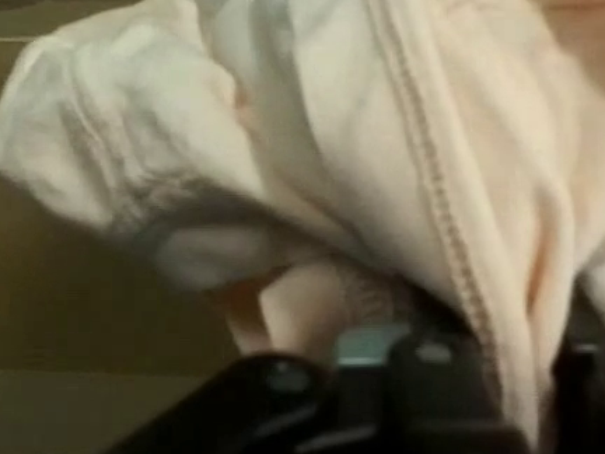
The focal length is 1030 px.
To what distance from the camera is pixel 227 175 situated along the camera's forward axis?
152 mm

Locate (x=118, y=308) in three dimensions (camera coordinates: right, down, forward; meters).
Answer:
(-0.075, 0.033, 0.419)

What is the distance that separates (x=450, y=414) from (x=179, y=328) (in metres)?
0.313

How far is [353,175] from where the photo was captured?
0.141 m

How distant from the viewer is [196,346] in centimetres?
42.1

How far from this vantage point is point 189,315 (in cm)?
41.8

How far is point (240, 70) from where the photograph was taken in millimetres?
156

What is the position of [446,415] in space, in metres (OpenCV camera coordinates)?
(0.016, 0.021, 0.114)

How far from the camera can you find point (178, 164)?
15.4cm

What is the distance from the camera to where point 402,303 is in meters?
0.152

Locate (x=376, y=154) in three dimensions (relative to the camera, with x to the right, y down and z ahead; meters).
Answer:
(0.010, -0.010, 0.139)

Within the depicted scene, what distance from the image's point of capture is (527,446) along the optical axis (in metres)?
0.104

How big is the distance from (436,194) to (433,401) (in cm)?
3.1

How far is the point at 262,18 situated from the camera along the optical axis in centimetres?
15.4

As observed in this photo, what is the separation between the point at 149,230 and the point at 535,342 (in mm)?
62

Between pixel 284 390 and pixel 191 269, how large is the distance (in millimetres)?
53

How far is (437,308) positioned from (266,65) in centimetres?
4.4

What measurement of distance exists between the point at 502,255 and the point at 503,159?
1.5cm
